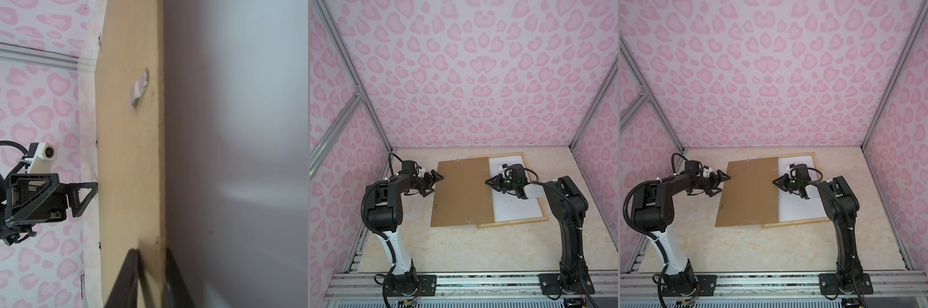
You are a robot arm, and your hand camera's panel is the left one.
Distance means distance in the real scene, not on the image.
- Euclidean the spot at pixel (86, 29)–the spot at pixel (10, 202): 41.8 cm
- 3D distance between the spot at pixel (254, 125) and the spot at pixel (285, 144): 1.3 cm
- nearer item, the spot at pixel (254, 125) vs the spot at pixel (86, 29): the spot at pixel (254, 125)
